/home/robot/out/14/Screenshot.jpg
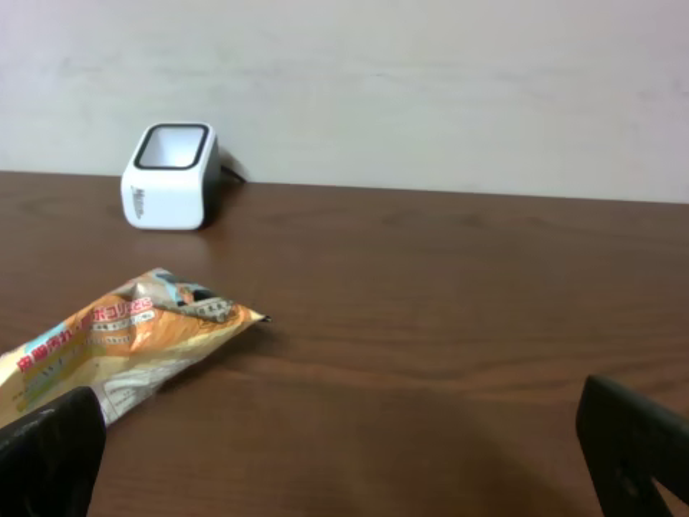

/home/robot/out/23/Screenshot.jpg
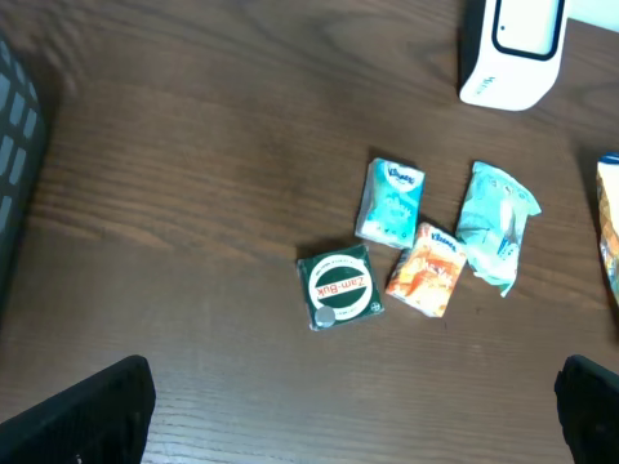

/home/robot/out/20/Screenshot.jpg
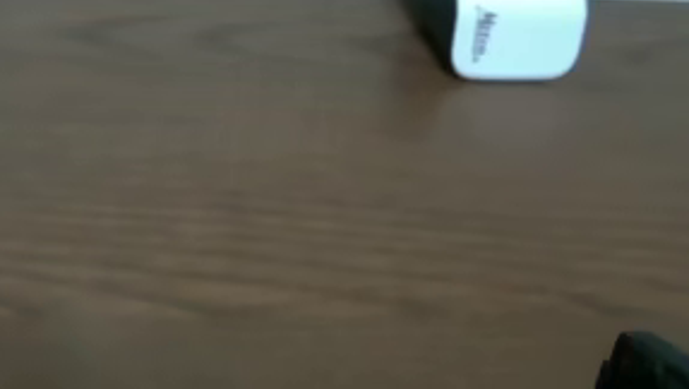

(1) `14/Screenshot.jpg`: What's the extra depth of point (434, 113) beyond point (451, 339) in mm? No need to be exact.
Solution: ~193 mm
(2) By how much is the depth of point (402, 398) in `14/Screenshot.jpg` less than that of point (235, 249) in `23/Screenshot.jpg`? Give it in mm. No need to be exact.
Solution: 74 mm
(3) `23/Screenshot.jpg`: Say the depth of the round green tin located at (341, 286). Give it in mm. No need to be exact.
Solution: ~361 mm
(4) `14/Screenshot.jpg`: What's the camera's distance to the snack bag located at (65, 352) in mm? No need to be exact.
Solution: ~268 mm
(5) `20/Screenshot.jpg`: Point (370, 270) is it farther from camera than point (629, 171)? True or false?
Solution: False
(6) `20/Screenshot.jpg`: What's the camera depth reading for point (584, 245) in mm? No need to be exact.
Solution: ~410 mm
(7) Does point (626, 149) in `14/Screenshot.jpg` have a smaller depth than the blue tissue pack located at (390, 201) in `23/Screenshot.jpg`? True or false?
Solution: False
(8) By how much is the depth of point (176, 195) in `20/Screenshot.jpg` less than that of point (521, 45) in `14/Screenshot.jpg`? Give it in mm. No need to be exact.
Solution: 119 mm
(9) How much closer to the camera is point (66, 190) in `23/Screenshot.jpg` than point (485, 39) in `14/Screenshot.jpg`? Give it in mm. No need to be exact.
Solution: 129 mm
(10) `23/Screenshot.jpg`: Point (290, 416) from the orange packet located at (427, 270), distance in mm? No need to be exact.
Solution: ~173 mm
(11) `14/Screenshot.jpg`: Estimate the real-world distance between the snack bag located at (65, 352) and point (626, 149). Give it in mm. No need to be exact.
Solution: ~601 mm
